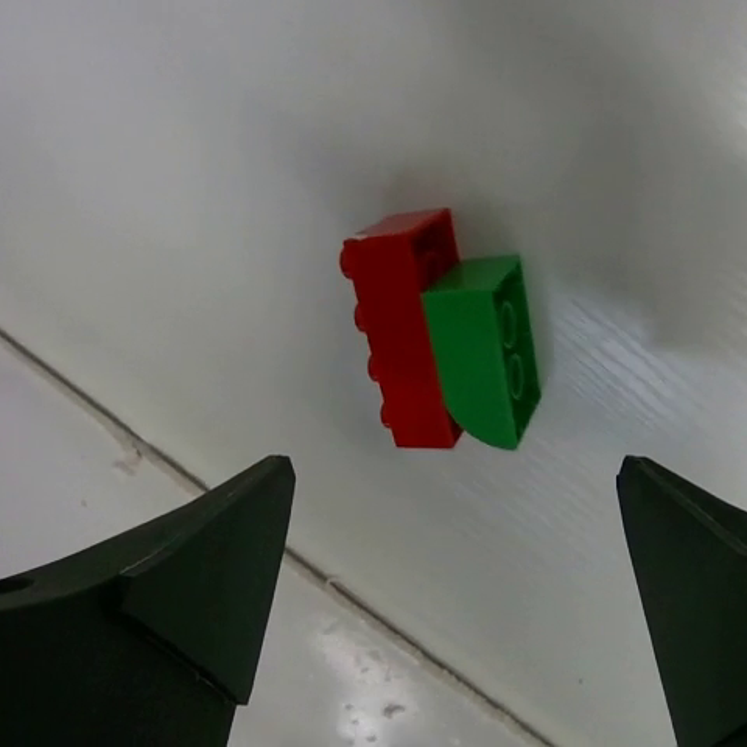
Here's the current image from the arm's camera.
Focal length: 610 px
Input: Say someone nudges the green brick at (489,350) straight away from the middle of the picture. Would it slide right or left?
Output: Right.
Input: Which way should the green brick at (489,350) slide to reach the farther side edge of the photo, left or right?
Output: Left.
